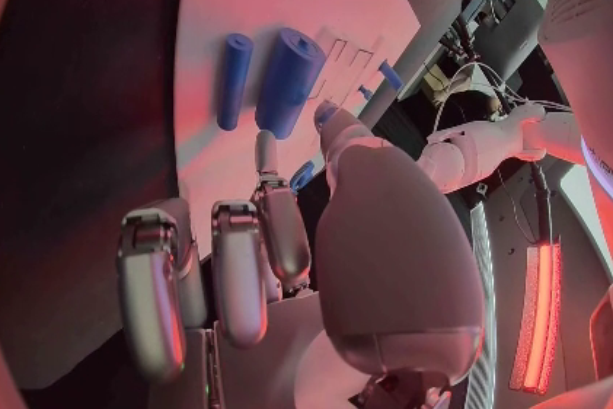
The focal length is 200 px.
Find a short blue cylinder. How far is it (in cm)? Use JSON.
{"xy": [296, 64], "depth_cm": 10.6}
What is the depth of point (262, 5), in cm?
8.8
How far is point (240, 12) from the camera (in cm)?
8.3
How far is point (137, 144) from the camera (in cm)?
8.8
